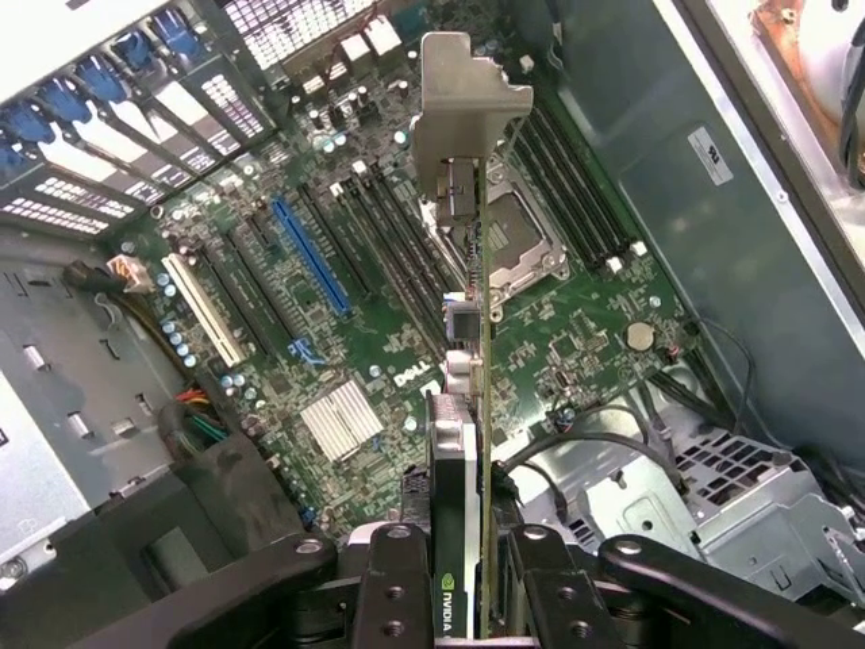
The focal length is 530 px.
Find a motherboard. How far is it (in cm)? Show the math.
Location: (304, 271)
Edge pixels: (200, 384), (586, 145)
Span in the image = √((586 − 200)² + (384 − 145)²) = 454 px
Actual span ≈ 31.3 cm
Distance = focal length × actual span ÷ span in the image = 530 × 31.3 ÷ 454 = 36.5 cm
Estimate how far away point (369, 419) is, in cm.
36.5
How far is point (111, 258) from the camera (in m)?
0.371
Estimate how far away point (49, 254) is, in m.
0.309
